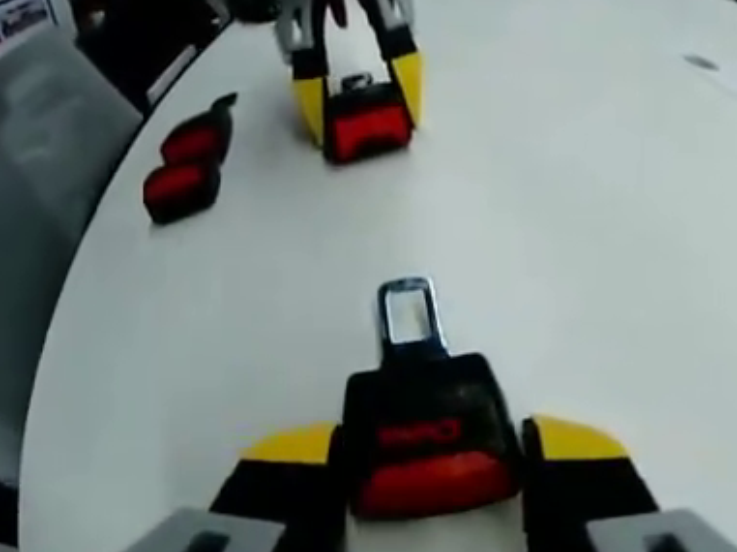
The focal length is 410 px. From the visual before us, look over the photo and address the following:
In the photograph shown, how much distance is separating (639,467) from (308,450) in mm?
104

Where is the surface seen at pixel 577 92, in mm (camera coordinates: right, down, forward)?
(162, -144, 265)

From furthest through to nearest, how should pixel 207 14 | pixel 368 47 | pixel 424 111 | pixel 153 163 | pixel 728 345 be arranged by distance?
pixel 207 14 > pixel 368 47 > pixel 153 163 > pixel 424 111 > pixel 728 345

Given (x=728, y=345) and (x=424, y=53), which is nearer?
(x=728, y=345)

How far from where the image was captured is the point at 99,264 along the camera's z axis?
24.3cm

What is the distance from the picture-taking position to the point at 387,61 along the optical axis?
0.241 m

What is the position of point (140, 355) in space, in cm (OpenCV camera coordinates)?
(-11.6, 4.2, 18.0)

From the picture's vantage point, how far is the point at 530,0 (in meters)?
0.479

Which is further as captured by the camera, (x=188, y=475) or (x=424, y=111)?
(x=424, y=111)

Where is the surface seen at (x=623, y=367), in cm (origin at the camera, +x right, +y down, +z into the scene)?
(9.2, 3.6, 12.5)

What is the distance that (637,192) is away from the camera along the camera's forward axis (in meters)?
0.180

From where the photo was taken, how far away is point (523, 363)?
0.454 feet

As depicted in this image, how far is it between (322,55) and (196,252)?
0.502ft

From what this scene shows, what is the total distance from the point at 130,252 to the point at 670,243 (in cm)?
31.7

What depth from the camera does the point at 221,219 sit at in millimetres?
240

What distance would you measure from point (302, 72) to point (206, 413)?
213 mm

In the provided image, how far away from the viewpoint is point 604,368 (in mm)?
127

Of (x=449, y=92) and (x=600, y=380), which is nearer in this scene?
(x=600, y=380)

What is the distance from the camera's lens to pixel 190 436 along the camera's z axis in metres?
0.146

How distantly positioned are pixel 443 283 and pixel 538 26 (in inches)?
16.15

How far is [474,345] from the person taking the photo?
0.485ft

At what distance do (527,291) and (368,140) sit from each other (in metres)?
0.134

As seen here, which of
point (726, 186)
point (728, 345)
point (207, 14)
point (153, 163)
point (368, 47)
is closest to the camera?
point (728, 345)
